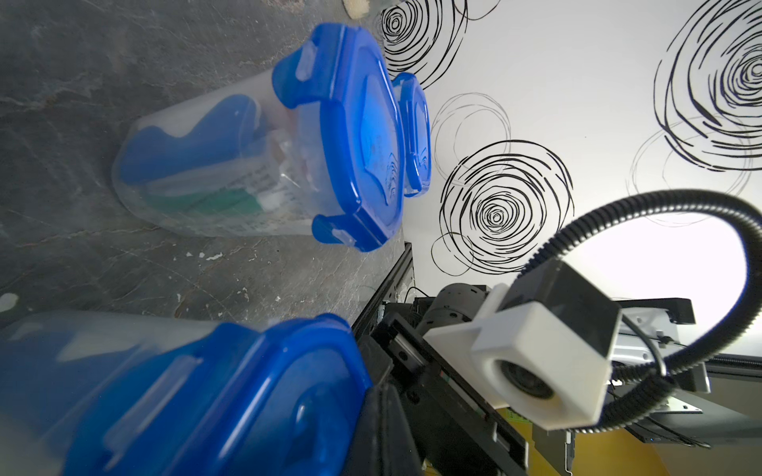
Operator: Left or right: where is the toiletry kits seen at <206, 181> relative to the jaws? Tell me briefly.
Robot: Left, as far as I can tell.
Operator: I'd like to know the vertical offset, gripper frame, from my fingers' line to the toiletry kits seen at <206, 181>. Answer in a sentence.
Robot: Jog 0.056 meters up.
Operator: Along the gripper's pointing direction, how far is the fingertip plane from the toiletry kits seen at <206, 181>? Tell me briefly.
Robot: 0.057 meters from the fingertips.
